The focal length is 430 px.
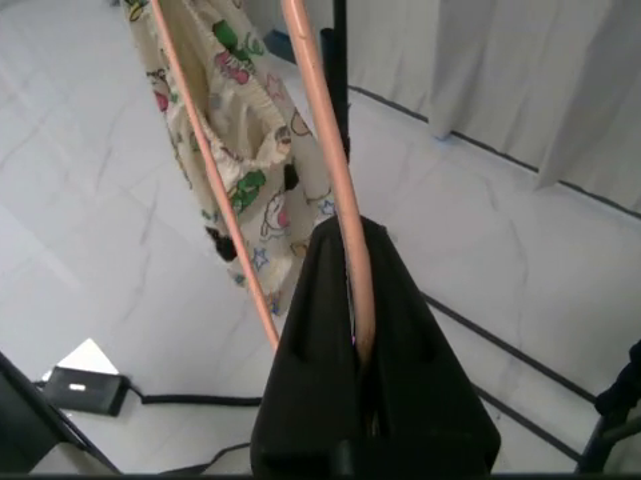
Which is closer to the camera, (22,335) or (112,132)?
(22,335)

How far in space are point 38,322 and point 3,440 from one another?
103.9cm

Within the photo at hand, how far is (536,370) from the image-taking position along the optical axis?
3.605 feet

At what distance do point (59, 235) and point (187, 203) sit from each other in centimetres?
44.6

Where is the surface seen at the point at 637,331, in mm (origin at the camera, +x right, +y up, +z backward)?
(825, -238, -1137)

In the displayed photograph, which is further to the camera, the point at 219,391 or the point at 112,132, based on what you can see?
the point at 112,132

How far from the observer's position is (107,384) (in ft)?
3.58

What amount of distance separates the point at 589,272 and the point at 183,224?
1.25 metres

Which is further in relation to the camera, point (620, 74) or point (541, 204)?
point (541, 204)

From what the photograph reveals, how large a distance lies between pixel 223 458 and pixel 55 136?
5.104 ft

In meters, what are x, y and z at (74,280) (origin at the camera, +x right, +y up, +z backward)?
(-0.776, -0.128, -1.340)

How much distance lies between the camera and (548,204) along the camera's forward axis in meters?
1.39

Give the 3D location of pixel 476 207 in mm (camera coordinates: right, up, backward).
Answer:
(501, 106, -1413)

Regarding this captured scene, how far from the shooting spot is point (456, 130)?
5.160ft

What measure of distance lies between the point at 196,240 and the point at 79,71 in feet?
4.04

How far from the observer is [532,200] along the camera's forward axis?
1409 millimetres

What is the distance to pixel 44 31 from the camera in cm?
223.5

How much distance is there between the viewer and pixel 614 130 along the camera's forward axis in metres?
1.23

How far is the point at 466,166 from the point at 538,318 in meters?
0.58

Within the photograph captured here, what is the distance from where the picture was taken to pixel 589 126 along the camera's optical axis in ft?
4.07

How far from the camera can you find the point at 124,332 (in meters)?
1.23

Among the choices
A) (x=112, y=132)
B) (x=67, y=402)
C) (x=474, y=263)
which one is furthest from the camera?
(x=112, y=132)

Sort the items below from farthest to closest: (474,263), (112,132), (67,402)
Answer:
(112,132) → (474,263) → (67,402)
